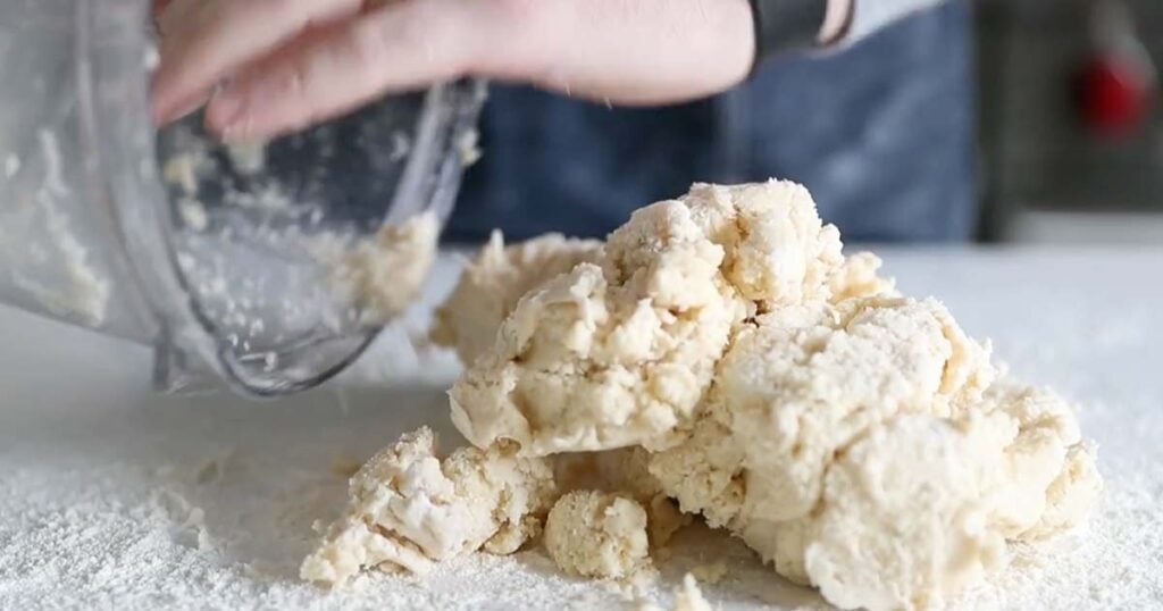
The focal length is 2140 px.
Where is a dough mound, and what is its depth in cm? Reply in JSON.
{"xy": [877, 454], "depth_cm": 77.9}
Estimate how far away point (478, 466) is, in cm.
84.1
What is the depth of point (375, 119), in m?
1.108
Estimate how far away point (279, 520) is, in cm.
87.6
